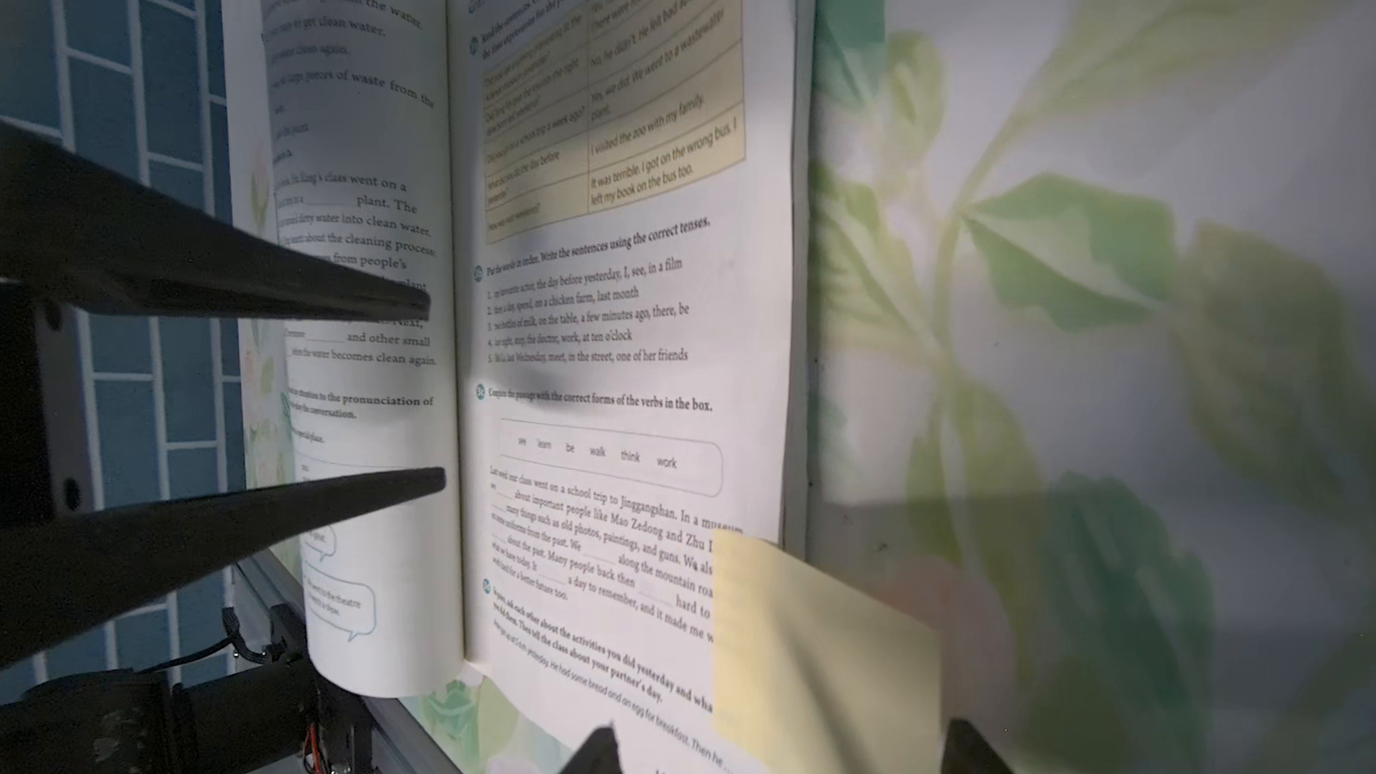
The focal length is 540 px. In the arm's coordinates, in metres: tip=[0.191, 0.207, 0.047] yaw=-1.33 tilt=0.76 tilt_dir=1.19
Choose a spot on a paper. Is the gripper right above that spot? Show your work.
Paper: pixel (822, 671)
Where the gripper would land: (844, 675)
Error right in the picture ≈ -0.006 m
Error up in the picture ≈ -0.001 m
Picture right, in the arm's axes = (cos(yaw), sin(yaw)) = (cos(-1.33), sin(-1.33)) = (0.238, -0.971)
Picture up, in the arm's axes = (-sin(yaw), cos(yaw)) = (0.971, 0.238)
Move = error right × picture right + error up × picture up = -0.006 × (0.238, -0.971) + (-0.001) × (0.971, 0.238) = (-0.002, 0.006) m
New position = tip + move = (0.191, 0.207) + (-0.002, 0.006) = (0.189, 0.213) m
Distance to move = √((-0.002)² + 0.006²) = 0.006 m
Lined up (within 0.02 m)? 0.006 < 0.02, so yes
